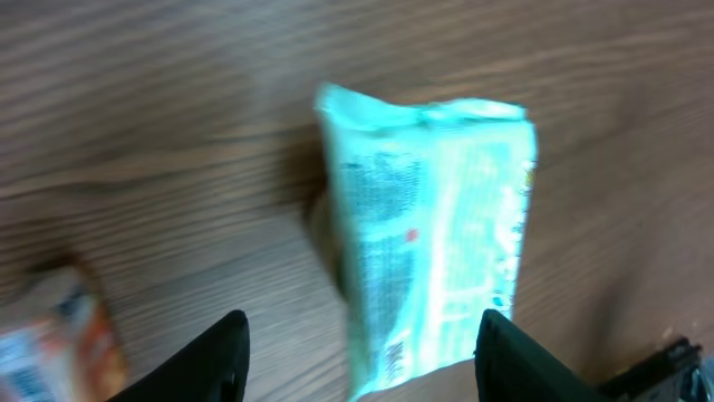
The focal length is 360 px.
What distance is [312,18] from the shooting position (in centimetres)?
19.3

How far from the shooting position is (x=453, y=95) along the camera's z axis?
9.27 inches

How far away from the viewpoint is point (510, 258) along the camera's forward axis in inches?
5.52

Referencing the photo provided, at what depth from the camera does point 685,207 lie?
364mm

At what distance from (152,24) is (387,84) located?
125 mm

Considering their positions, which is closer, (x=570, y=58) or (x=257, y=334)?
(x=257, y=334)

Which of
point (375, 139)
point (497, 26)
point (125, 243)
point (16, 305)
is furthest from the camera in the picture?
point (497, 26)

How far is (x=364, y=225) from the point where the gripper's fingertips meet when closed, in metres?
0.03

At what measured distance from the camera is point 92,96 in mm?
169

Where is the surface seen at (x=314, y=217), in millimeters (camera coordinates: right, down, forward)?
(-27, 9, 224)

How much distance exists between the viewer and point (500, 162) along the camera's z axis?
0.12m

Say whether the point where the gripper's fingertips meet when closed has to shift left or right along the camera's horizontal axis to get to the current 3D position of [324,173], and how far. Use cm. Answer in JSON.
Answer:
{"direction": "left", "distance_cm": 2.0}

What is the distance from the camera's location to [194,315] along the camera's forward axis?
0.22 meters

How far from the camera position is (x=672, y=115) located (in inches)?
12.48

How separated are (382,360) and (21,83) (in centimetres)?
19.7

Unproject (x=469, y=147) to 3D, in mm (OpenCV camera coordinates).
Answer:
(36, -17, 117)

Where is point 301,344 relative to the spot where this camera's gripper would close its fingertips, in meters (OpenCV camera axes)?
(-0.038, 0.065, 0.156)

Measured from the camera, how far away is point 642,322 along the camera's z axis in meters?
0.40

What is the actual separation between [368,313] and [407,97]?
14.4 cm

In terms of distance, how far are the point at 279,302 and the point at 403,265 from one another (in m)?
0.14

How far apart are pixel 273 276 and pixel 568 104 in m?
0.25

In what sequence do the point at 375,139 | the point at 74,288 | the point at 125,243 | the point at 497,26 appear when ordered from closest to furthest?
1. the point at 375,139
2. the point at 74,288
3. the point at 125,243
4. the point at 497,26

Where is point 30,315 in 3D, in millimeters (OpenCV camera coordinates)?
(-133, 46, 146)

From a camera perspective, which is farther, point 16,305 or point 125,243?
point 125,243

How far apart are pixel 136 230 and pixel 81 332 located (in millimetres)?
53

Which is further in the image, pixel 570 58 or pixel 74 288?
pixel 570 58

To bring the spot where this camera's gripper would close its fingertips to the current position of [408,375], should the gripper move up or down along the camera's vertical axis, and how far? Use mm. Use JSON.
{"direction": "down", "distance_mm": 38}
